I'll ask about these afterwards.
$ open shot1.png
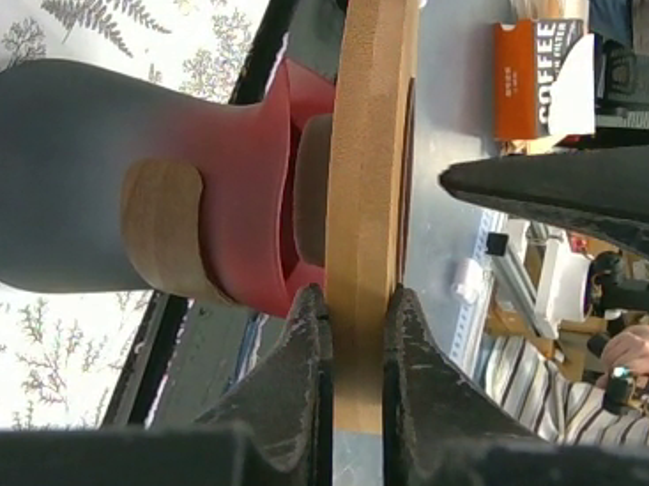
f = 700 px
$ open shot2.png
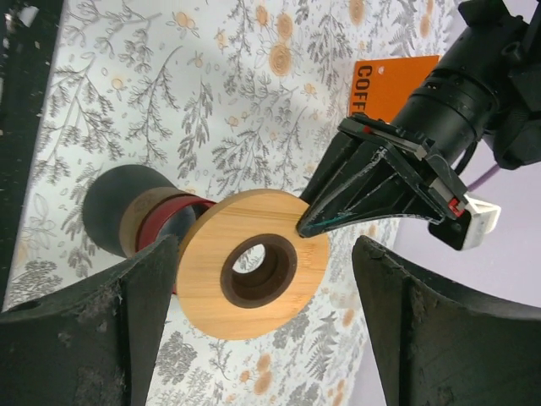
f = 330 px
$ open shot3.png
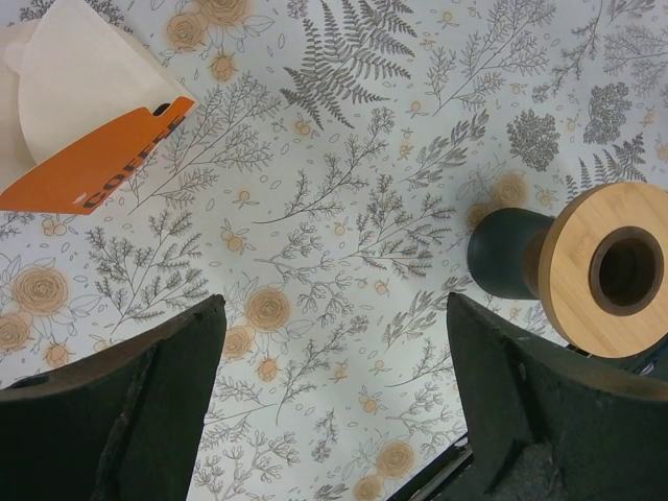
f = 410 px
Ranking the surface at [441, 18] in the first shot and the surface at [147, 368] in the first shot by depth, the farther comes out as the surface at [441, 18] in the first shot.
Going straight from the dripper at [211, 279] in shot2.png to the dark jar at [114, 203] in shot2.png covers 12 cm.
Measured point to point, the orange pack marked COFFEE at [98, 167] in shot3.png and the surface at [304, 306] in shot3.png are 20 cm apart.
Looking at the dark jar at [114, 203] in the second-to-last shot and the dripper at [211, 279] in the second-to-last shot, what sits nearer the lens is the dripper.
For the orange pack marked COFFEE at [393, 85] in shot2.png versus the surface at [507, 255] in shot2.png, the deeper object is the surface at [507, 255] in shot2.png.
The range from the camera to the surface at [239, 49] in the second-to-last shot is 38 cm.
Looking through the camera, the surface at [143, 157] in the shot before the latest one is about 33 cm away.
